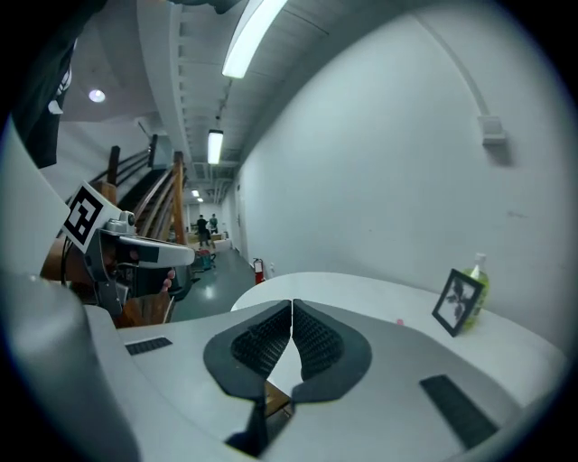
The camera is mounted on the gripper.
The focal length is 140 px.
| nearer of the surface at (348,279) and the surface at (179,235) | The surface at (348,279) |
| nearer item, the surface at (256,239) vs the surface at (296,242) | The surface at (296,242) |
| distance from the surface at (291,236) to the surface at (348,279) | 0.74 m |
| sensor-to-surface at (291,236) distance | 1.27 m |
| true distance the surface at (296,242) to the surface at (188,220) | 4.52 m |
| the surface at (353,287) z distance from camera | 0.53 m |
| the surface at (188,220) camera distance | 3.95 m |
